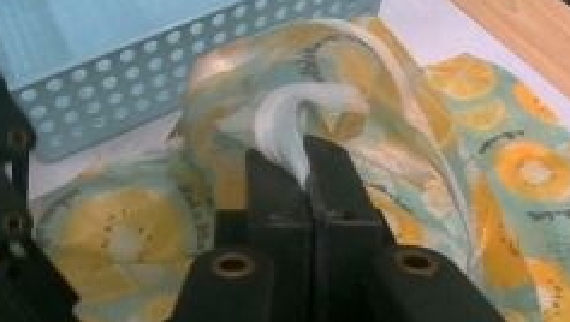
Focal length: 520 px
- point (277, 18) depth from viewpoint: 0.338 m
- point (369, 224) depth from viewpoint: 0.079 m
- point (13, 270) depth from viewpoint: 0.128 m
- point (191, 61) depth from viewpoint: 0.327 m
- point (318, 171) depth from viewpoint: 0.095 m
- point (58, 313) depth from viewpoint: 0.132 m
